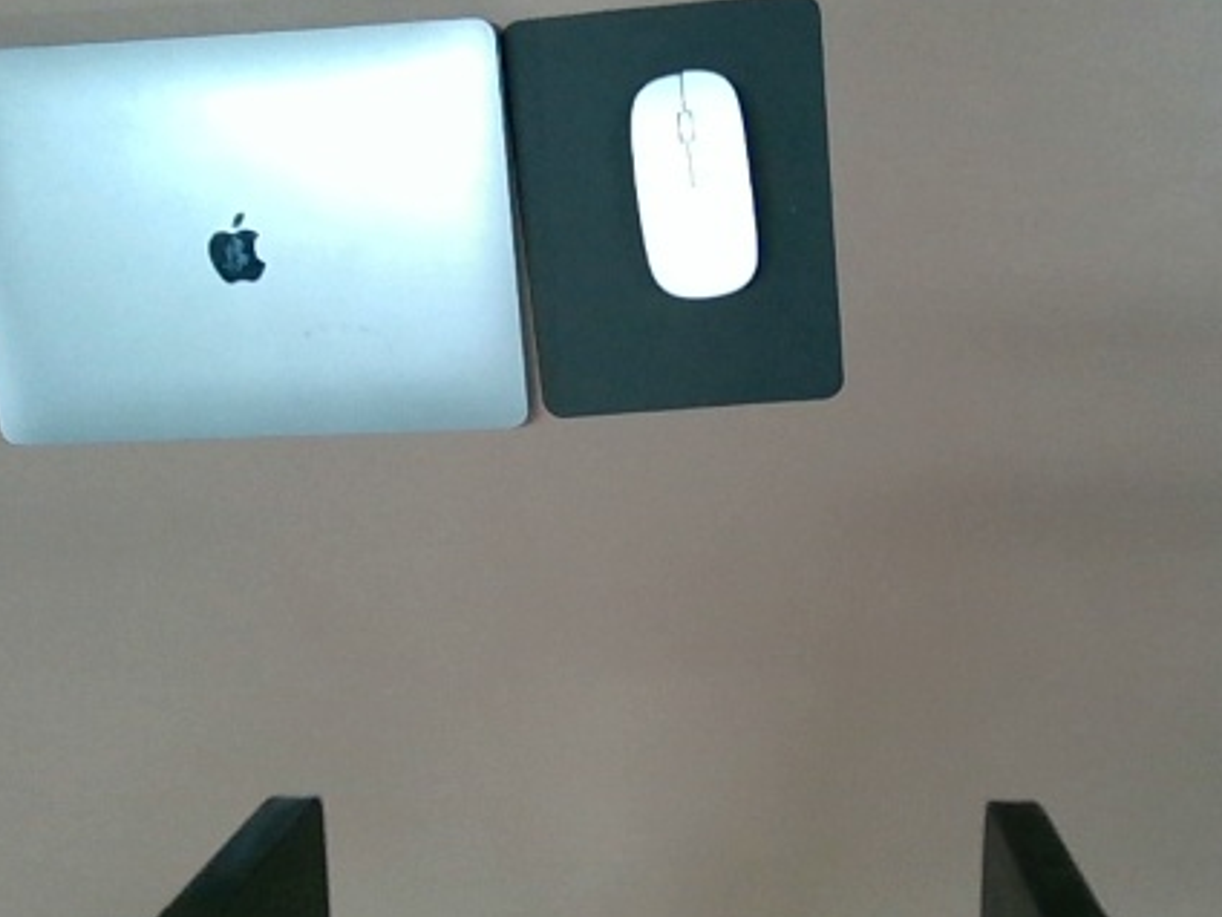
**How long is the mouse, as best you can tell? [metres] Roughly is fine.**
0.11 m

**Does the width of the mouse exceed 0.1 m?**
No

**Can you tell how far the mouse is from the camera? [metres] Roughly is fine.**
0.57 m

